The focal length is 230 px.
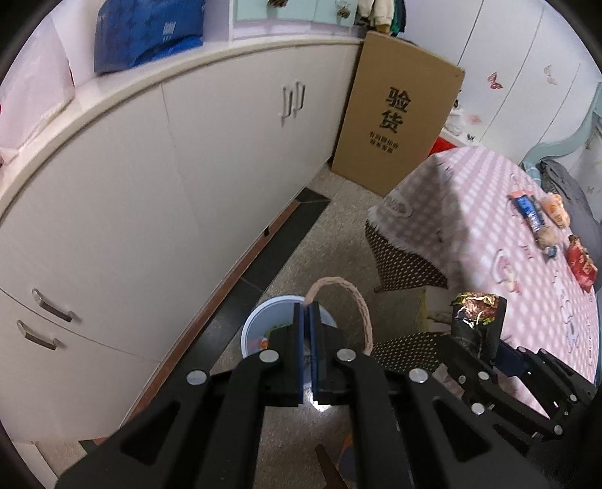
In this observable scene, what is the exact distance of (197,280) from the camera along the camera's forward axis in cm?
63.4

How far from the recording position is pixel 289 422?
631 mm

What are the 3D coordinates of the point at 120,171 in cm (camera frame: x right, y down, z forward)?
(-27.3, -12.2, 25.4)

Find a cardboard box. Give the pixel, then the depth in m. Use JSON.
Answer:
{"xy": [398, 112], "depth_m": 0.828}

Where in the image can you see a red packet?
(581, 263)

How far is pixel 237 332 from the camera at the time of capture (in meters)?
0.785

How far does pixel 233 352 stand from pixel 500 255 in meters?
0.806

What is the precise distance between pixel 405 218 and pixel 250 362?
423 mm

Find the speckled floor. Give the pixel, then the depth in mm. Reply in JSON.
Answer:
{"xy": [331, 225], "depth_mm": 1075}

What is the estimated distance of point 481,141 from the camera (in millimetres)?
1145

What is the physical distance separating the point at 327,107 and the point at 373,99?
239 millimetres

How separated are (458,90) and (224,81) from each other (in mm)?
886

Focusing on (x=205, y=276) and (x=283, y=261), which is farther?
(x=283, y=261)

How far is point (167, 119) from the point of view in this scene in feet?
0.921

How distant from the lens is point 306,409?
2.169 feet

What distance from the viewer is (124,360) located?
0.426 metres

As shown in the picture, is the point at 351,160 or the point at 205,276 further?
the point at 351,160

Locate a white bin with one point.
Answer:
(263, 320)

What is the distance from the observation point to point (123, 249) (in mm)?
330

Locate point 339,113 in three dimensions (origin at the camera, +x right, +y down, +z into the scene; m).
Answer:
(0.179, -0.662, 0.956)

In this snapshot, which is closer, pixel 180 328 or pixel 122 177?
pixel 122 177
